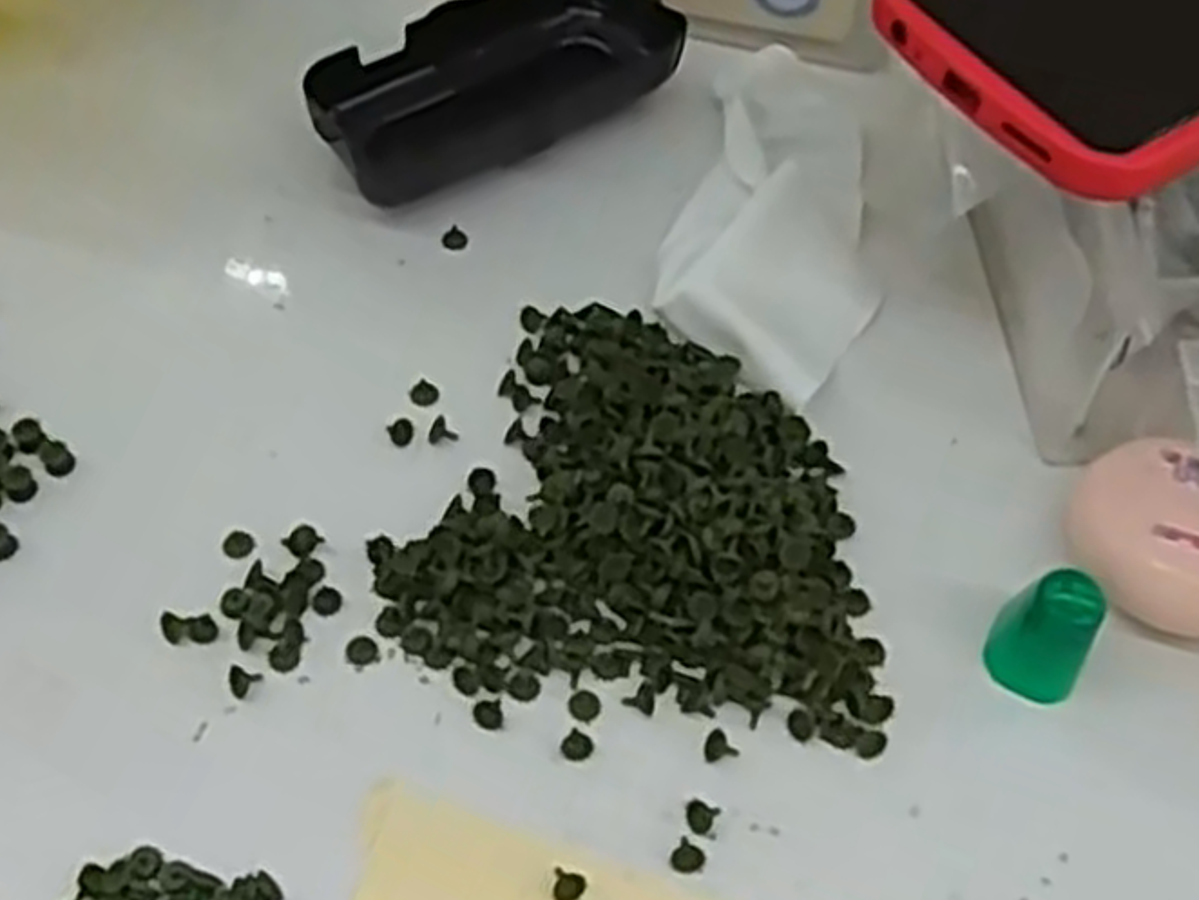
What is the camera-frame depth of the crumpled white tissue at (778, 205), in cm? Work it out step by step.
Opposite edges: (836, 90), (744, 373)
Real size across the line of sight ≈ 8.3 cm
Size in pixels = √((836 − 744)² + (373 − 90)²) = 298 px
Focal length ≈ 1350 px
Distance = focal length × real size / size in pixels = 1350 × 8.3 / 298 = 37.6 cm
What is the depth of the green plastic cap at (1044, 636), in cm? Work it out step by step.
Opposite edges: (1073, 568), (1015, 695)
Real size across the line of sight ≈ 3.0 cm
Size in pixels = √((1073 − 1015)² + (695 − 568)²) = 140 px
Distance = focal length × real size / size in pixels = 1350 × 3.0 / 140 = 28.9 cm
